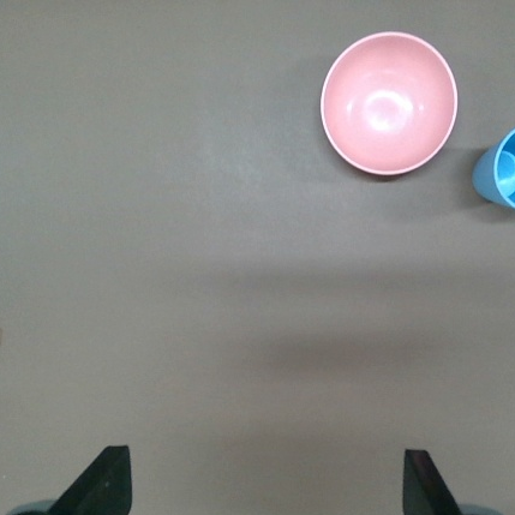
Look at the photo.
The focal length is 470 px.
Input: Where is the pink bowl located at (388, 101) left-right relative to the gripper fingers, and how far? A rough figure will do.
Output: right: 107 mm
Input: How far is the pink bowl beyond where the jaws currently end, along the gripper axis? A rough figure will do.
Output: approx. 358 mm
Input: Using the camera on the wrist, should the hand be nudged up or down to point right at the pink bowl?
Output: up
